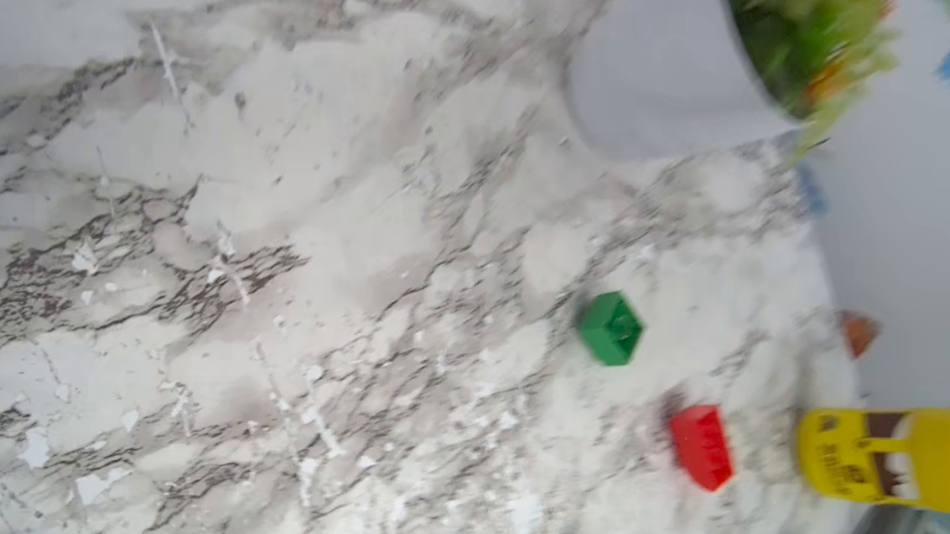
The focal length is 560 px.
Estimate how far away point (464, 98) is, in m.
0.341
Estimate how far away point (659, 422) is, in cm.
40.0
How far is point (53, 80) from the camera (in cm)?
22.1
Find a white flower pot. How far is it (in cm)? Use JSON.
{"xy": [665, 89], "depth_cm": 33.1}
